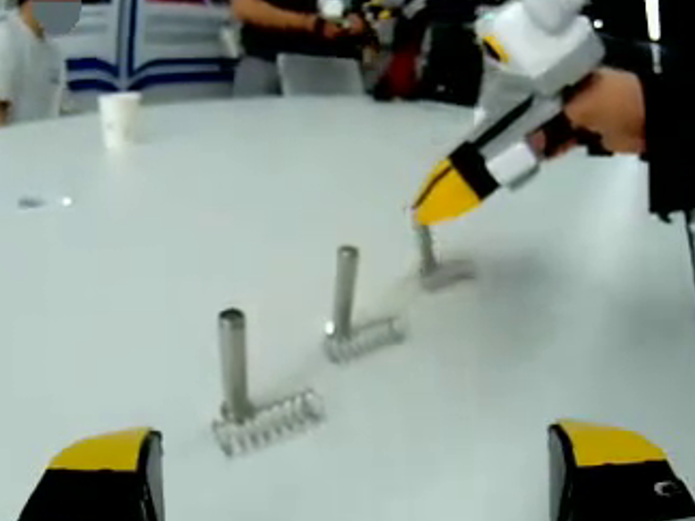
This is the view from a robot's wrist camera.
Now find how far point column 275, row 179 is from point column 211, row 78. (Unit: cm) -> 218.2 centimeters
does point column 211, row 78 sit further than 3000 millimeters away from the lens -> no
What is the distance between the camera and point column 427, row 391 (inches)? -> 9.5 inches
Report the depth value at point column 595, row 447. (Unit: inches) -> 3.6 inches
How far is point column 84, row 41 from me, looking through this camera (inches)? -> 68.6 inches
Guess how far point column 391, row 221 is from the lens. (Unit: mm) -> 468 millimeters
